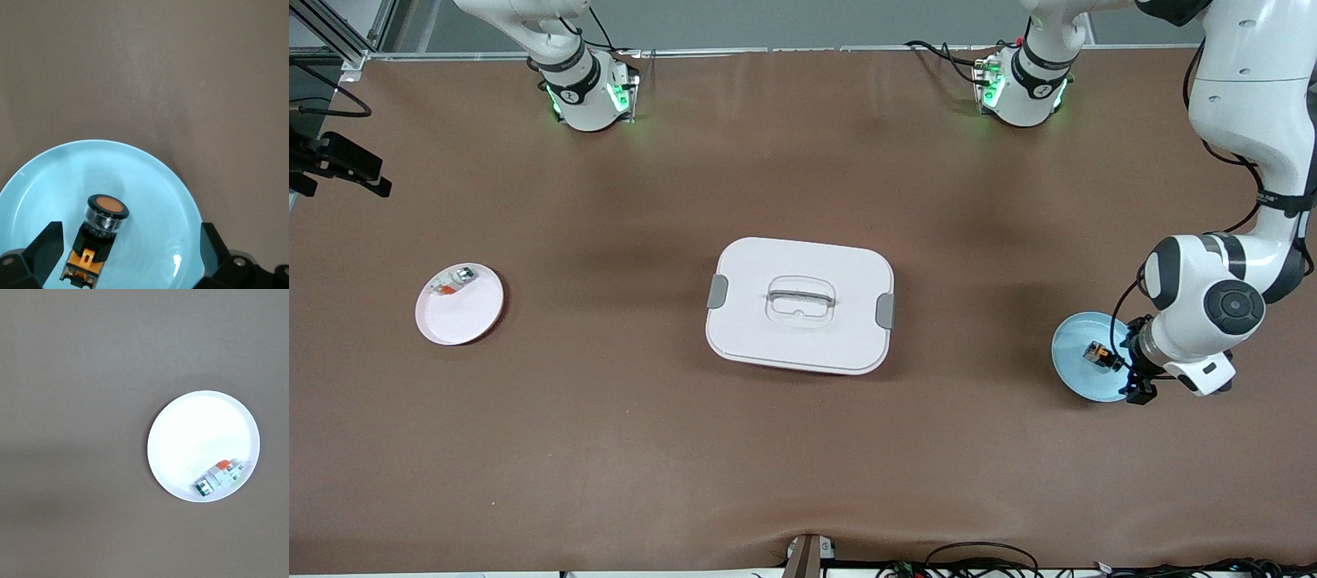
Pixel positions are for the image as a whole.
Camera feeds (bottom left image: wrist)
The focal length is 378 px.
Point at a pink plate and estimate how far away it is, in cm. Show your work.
Pixel: (185, 428)
Edge pixels: (163, 486), (244, 405)
Size in the image = √((244 - 163)² + (486 - 405)²) = 115 px
Physical size ≈ 18.7 cm
Depth = focal length · physical size / size in the image = 378 · 18.7 / 115 = 61.5 cm
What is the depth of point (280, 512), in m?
0.653
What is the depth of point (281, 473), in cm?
64.1
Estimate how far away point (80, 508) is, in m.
0.649
